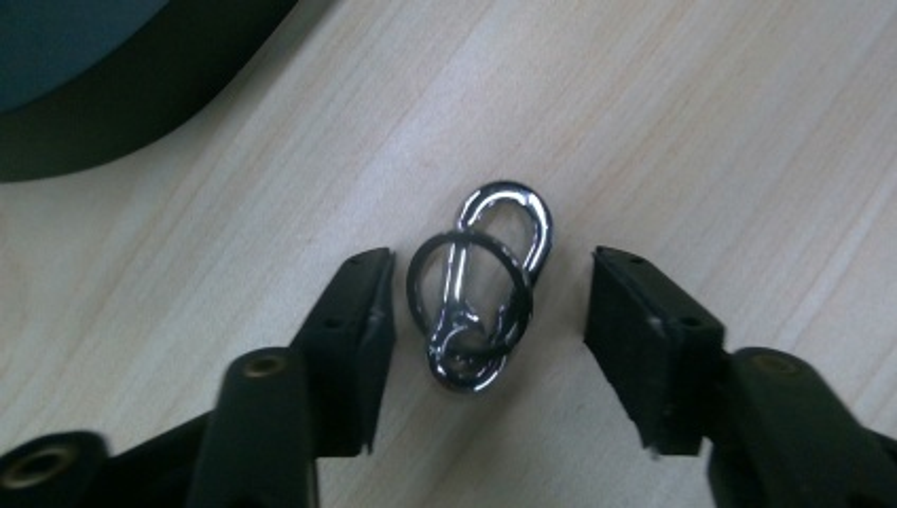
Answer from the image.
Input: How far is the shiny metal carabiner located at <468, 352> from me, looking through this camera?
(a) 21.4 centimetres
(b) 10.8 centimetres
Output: (b)
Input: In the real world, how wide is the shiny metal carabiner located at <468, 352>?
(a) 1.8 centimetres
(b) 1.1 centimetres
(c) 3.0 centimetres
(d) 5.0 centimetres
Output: (c)
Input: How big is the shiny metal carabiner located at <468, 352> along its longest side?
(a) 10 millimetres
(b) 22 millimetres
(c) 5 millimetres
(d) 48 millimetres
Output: (d)
